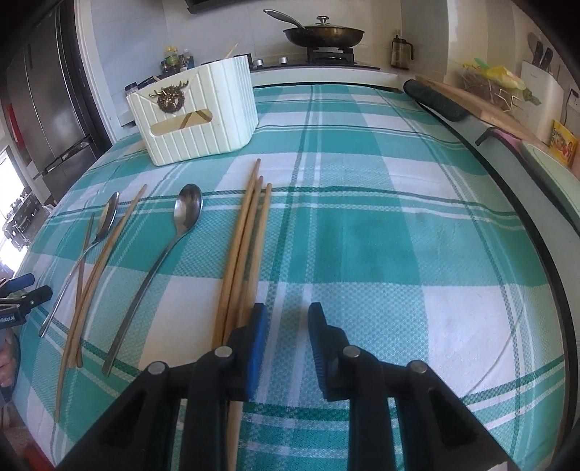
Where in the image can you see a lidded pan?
[322,34]

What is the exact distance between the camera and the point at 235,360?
0.070 metres

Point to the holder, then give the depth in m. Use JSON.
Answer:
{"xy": [195, 112], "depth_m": 0.214}

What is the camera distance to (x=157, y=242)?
0.175 meters

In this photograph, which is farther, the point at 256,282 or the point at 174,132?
the point at 174,132

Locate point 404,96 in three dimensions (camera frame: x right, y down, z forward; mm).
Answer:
(328, -428, 441)

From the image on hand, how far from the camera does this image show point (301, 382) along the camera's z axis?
0.330 feet

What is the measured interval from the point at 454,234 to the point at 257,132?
287 millimetres

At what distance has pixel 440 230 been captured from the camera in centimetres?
15.0

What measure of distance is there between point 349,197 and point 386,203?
0.032 m

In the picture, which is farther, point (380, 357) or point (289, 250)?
point (289, 250)

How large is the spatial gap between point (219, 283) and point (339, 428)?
115 mm

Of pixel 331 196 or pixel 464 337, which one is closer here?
pixel 464 337

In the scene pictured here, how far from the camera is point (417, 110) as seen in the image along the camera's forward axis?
0.360 metres

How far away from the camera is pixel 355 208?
176 mm

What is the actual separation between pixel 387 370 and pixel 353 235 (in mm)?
108

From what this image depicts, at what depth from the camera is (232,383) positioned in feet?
0.199

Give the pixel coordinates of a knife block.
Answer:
[540,94]

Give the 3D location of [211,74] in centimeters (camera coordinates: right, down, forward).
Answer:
(-8.2, -19.4, 17.8)

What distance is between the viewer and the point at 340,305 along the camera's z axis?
0.411 ft
